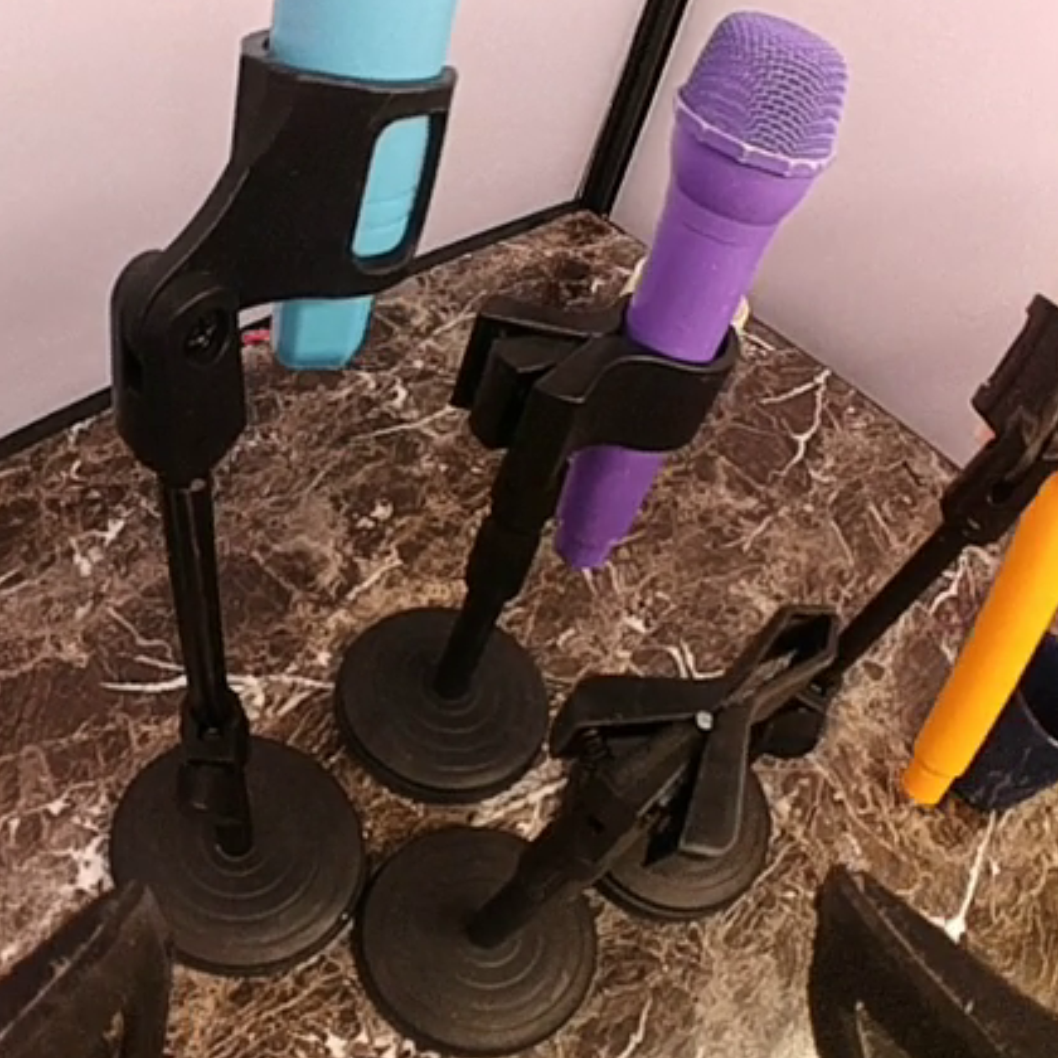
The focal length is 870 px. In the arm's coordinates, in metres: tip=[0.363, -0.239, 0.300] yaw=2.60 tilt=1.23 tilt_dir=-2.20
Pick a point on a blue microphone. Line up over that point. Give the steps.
Blue microphone: pixel (361, 23)
Spot straight below the gripper: below the picture
Offset right in the picture ≈ -0.033 m
Offset up in the picture ≈ 0.115 m
Picture right, in the arm's axes = (cos(yaw), sin(yaw)) = (cos(2.60), sin(2.60)) = (-0.857, 0.516)
Picture up, in the arm's axes = (-sin(yaw), cos(yaw)) = (-0.516, -0.857)
Move = offset right * picture right + offset up * picture up = -0.033 * (-0.857, 0.516) + 0.115 * (-0.516, -0.857) = (-0.031, -0.116) m
Target = tip + move = (0.363, -0.239) + (-0.031, -0.116) = (0.332, -0.355) m
Distance to move = sqrt((-0.031)^2 + (-0.116)^2) = 0.120 m
Already lined up (within 0.02 m)? 0.120 >= 0.02, so no
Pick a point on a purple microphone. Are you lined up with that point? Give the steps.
Purple microphone: pixel (714, 225)
Spot straight below the gripper: below the picture
Offset right in the picture ≈ 0.069 m
Offset up in the picture ≈ 0.192 m
Picture right, in the arm's axes = (cos(yaw), sin(yaw)) = (cos(2.60), sin(2.60)) = (-0.857, 0.516)
Picture up, in the arm's axes = (-sin(yaw), cos(yaw)) = (-0.516, -0.857)
Move = offset right * picture right + offset up * picture up = 0.069 * (-0.857, 0.516) + 0.192 * (-0.516, -0.857) = (-0.158, -0.129) m
Target = tip + move = (0.363, -0.239) + (-0.158, -0.129) = (0.205, -0.368) m
Distance to move = sqrt((-0.158)^2 + (-0.129)^2) = 0.204 m
Lined up (within 0.02 m)? 0.204 >= 0.02, so no
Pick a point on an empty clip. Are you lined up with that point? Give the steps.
Empty clip: pixel (693, 716)
Spot straight below the gripper: below the picture
Offset right in the picture ≈ 0.061 m
Offset up in the picture ≈ 0.068 m
Picture right, in the arm's axes = (cos(yaw), sin(yaw)) = (cos(2.60), sin(2.60)) = (-0.857, 0.516)
Picture up, in the arm's axes = (-sin(yaw), cos(yaw)) = (-0.516, -0.857)
Move = offset right * picture right + offset up * picture up = 0.061 * (-0.857, 0.516) + 0.068 * (-0.516, -0.857) = (-0.087, -0.027) m
Target = tip + move = (0.363, -0.239) + (-0.087, -0.027) = (0.276, -0.266) m
Distance to move = sqrt((-0.087)^2 + (-0.027)^2) = 0.091 m
Lined up (within 0.02 m)? 0.091 >= 0.02, so no
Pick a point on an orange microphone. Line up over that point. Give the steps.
Orange microphone: pixel (1008, 641)
Spot straight below the gripper: below the picture
Offset right in the picture ≈ 0.269 m
Offset up in the picture ≈ 0.156 m
Picture right, in the arm's axes = (cos(yaw), sin(yaw)) = (cos(2.60), sin(2.60)) = (-0.857, 0.516)
Picture up, in the arm's axes = (-sin(yaw), cos(yaw)) = (-0.516, -0.857)
Move = offset right * picture right + offset up * picture up = 0.269 * (-0.857, 0.516) + 0.156 * (-0.516, -0.857) = (-0.311, 0.005) m
Target = tip + move = (0.363, -0.239) + (-0.311, 0.005) = (0.052, -0.234) m
Distance to move = sqrt((-0.311)^2 + 0.005^2) = 0.311 m
Already lined up (within 0.02 m)? 0.311 >= 0.02, so no
